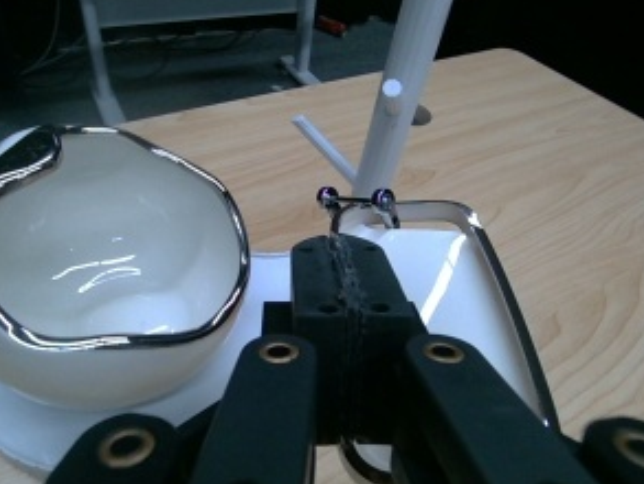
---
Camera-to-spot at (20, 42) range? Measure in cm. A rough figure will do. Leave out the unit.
158
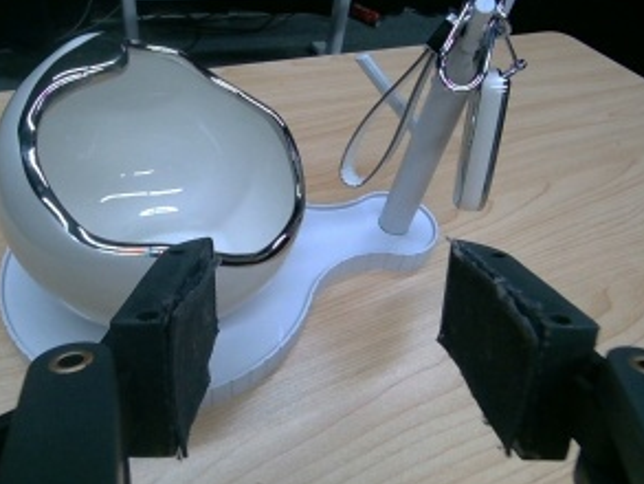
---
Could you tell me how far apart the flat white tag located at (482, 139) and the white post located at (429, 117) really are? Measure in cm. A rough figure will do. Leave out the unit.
4
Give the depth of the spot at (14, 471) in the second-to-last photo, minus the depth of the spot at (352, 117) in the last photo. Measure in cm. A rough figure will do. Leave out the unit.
-20
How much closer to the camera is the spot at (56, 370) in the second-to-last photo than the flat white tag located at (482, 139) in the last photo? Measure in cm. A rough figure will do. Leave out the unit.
5
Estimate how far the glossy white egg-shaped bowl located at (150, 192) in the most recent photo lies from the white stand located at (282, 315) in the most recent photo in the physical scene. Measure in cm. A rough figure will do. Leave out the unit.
10
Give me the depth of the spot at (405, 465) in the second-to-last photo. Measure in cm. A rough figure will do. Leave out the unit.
7
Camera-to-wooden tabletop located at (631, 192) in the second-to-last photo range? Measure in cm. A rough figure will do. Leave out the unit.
45
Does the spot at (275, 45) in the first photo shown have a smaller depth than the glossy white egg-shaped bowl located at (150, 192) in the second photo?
no
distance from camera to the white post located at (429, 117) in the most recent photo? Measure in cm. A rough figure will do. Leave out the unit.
25
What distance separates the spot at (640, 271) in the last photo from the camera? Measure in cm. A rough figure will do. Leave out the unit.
34
